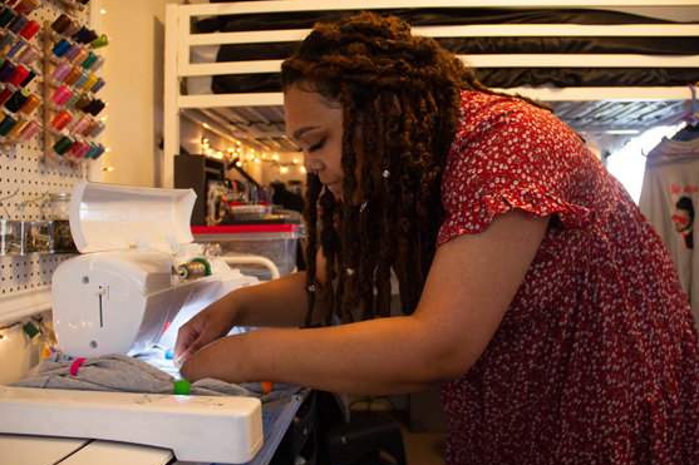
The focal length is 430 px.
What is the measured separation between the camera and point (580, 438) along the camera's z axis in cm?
66

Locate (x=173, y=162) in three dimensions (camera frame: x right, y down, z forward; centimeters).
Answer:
(-76, -30, 187)

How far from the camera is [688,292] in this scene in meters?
2.07

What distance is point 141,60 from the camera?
179cm

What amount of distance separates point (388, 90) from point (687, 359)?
0.67 metres

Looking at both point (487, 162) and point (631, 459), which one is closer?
point (487, 162)

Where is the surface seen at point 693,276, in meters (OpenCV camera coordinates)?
(1.62, 0.21, 2.01)

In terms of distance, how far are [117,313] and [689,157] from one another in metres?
2.46

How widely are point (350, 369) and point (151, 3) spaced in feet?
6.41

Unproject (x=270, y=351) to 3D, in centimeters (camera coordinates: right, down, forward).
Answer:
(-10, 16, 57)

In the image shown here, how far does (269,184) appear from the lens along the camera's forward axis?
3084 millimetres

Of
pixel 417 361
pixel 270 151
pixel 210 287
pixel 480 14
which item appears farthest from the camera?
pixel 270 151

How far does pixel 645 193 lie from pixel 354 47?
218 cm

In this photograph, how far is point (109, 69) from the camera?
4.94 ft

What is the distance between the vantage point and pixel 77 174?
1.19 m

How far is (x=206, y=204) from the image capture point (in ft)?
6.05

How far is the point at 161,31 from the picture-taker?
77.9 inches

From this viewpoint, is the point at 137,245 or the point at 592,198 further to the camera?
the point at 137,245

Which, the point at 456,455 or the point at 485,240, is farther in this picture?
the point at 456,455

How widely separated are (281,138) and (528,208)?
8.59 feet

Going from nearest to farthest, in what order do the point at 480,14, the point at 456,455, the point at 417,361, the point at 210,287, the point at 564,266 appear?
the point at 417,361 < the point at 564,266 < the point at 456,455 < the point at 210,287 < the point at 480,14

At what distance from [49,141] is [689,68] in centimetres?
251

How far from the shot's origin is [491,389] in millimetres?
692
